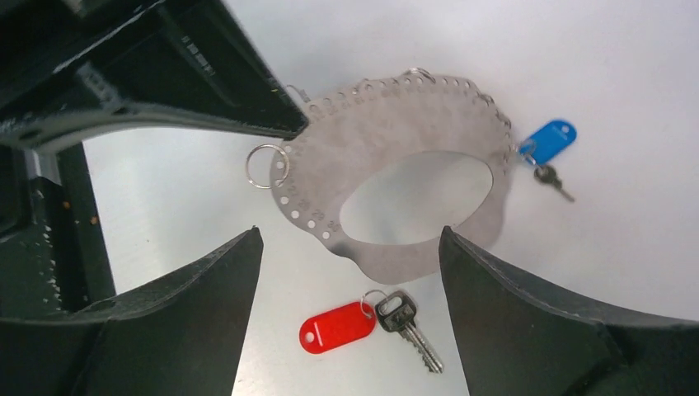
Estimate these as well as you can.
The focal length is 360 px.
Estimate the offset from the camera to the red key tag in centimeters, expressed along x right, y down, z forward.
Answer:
(-0.7, 7.9, 22.0)
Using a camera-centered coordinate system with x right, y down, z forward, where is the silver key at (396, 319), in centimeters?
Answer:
(2.7, 7.5, 21.9)
